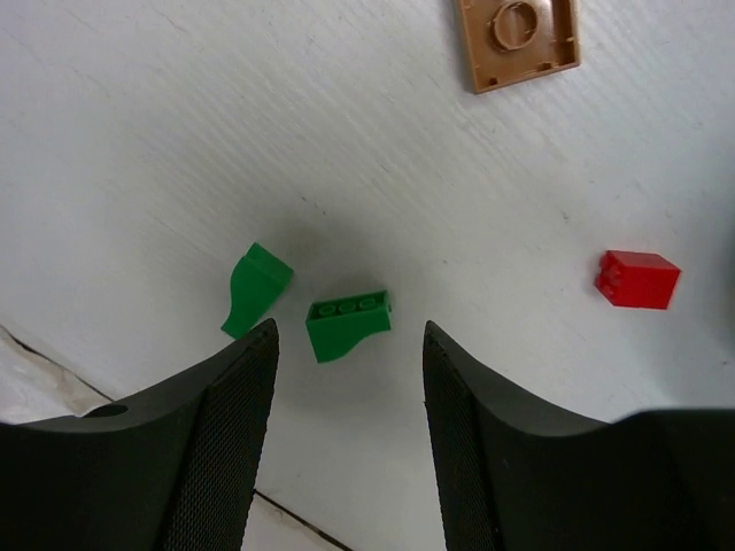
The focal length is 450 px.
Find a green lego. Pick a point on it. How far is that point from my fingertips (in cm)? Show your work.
Where the fingertips would meet: pixel (348, 332), depth ≈ 14.9 cm
Green lego: pixel (338, 324), depth ≈ 17.0 cm
Forward = object depth - fingertip depth = 17.0 - 14.9 = 2.1 cm
Right of the fingertips ≈ -0.5 cm
Down from the fingertips ≈ -0.1 cm
Straight-line distance = √(forward² + right² + down²) = √(2.1² + (-0.5)² + (-0.1)²) = 2.2 cm
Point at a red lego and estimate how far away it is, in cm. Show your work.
Position in the image: (634, 280)
Opposite edges: (635, 306), (640, 252)
Apparent span = √((640 - 635)² + (306 - 252)²) = 54 px
Real span ≈ 2.0 cm
Depth = focal length · real span / apparent span = 450 · 2.0 / 54 = 16.7 cm
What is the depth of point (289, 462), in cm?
22.0
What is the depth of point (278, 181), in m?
0.164
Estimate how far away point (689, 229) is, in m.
0.163
